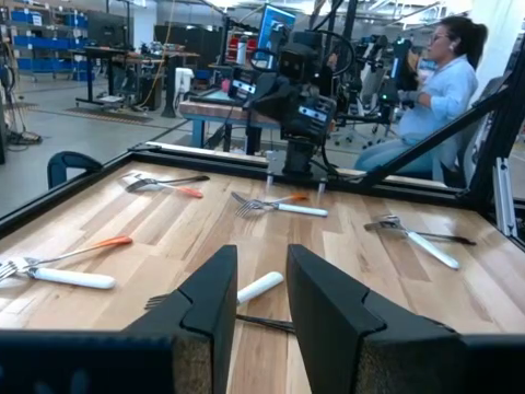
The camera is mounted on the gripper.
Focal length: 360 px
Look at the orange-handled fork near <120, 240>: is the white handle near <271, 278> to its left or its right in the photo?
Right

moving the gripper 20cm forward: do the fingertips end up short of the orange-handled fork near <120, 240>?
Yep

